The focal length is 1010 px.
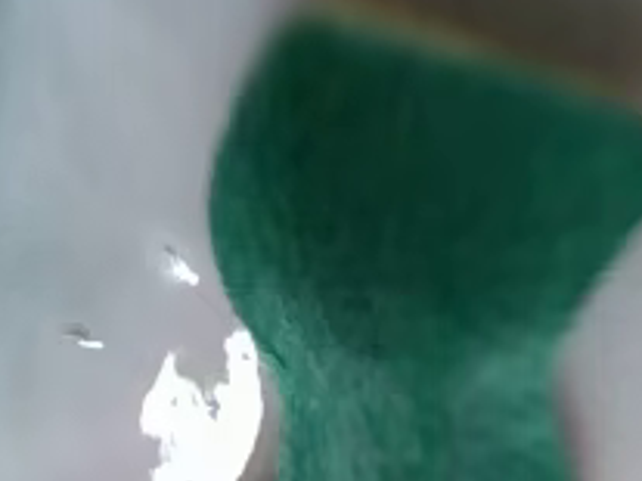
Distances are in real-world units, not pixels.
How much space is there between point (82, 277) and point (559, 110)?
3.45 inches

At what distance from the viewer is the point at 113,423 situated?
0.18 metres

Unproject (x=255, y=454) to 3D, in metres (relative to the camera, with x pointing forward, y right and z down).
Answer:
(0.183, -0.011, 0.039)

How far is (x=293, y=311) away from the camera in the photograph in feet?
0.49

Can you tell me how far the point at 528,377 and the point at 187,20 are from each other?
0.259ft

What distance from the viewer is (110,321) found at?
18.0cm

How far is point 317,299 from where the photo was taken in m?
0.15

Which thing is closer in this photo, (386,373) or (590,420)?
(386,373)

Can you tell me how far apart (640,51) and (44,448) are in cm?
12.5

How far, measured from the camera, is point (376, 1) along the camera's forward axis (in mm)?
163

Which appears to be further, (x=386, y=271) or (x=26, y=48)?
(x=26, y=48)

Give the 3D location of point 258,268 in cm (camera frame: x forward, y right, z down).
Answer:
(14.8, -0.9, 0.4)

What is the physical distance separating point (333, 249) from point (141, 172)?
1.74 inches

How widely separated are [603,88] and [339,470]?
7.5cm

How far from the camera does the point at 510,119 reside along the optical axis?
13.8 centimetres

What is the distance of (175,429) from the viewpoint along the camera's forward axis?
0.602ft

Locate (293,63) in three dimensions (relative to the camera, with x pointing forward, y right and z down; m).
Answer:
(0.140, -0.003, -0.024)

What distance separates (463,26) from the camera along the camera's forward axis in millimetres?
163

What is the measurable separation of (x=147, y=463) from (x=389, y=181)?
0.08 metres

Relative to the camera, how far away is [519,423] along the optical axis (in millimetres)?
154
